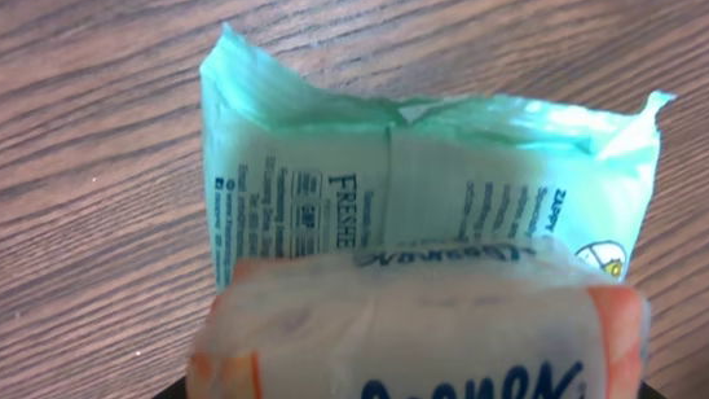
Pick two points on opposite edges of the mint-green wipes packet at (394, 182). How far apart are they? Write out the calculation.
True size ≈ 18.9 cm
Opposite edges: (205, 154), (642, 219)
Size in the image = √((642 − 205)² + (219 − 154)²) = 442 px
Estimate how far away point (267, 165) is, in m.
0.151
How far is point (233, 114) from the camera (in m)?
0.156
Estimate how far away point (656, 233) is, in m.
0.195
